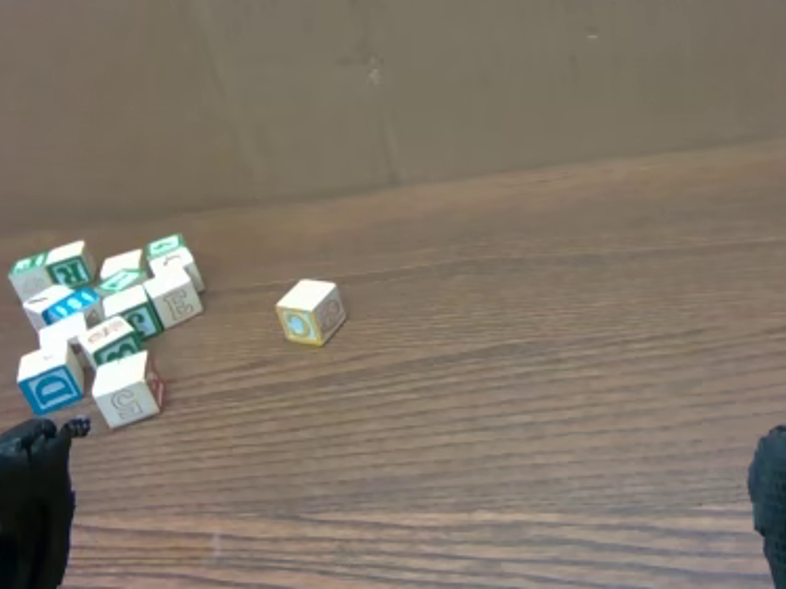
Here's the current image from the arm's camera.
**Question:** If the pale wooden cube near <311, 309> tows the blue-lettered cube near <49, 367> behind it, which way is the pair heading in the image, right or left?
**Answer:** right

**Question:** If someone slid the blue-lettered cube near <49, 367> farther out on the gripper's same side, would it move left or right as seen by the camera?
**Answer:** left

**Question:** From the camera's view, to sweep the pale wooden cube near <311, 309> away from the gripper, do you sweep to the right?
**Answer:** no

